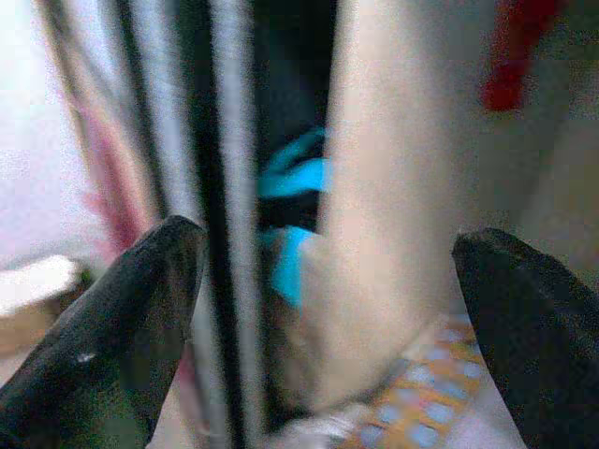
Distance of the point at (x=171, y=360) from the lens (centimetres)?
7.9 centimetres
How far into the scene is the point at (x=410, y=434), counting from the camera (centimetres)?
44.3 centimetres
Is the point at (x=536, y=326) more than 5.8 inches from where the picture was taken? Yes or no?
no
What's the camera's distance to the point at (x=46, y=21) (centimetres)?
81.5 centimetres
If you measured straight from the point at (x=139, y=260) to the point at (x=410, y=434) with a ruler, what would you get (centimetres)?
47.0 centimetres
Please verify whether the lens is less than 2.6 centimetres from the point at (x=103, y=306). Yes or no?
no
